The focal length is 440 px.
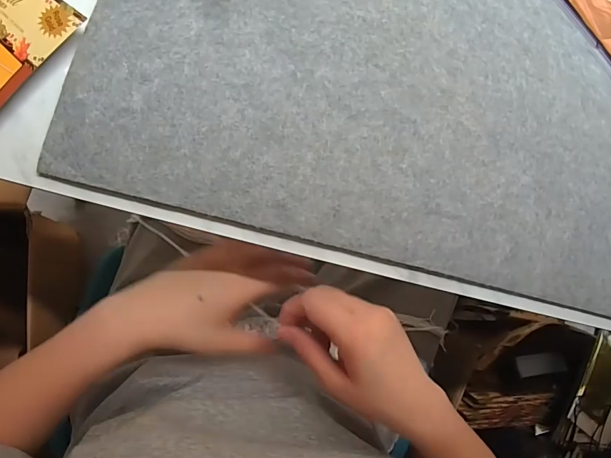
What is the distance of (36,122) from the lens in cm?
26.0

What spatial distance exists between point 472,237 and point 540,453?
2.094 feet

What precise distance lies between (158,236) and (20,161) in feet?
0.726

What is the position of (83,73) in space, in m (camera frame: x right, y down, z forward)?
(-0.151, -0.110, 0.262)

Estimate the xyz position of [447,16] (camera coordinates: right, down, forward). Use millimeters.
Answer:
(130, -187, 342)

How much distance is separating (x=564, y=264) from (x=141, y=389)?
0.412 metres

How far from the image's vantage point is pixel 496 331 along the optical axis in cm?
70.9

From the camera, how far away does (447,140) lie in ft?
1.079

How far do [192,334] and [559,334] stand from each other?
2.316 ft

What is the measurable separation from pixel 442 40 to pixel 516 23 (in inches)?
4.28

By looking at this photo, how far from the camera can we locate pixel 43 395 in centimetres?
28.2

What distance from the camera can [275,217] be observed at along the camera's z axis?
0.289 meters

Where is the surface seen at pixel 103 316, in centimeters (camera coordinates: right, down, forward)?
(-15.9, 7.0, 31.6)

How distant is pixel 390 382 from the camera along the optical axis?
0.301 meters

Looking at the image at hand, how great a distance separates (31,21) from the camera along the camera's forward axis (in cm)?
25.1

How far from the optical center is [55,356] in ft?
0.963

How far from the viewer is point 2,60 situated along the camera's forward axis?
24.3 cm
